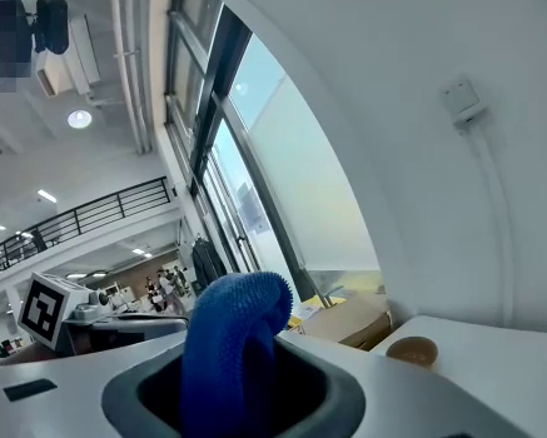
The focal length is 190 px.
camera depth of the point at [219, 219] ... 2.9 m
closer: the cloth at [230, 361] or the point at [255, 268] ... the cloth at [230, 361]
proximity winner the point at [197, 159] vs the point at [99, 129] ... the point at [197, 159]
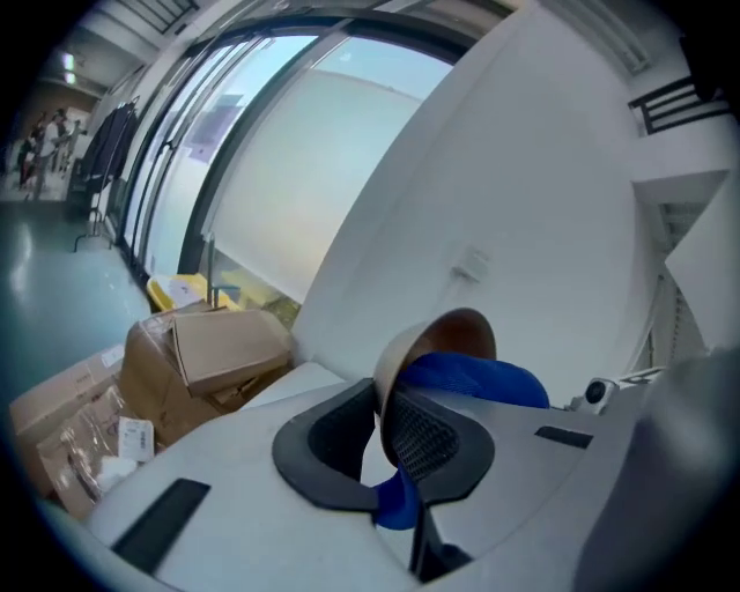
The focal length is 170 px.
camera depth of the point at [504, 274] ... 0.5 m
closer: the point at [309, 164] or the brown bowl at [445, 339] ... the brown bowl at [445, 339]
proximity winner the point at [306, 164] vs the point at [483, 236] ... the point at [483, 236]
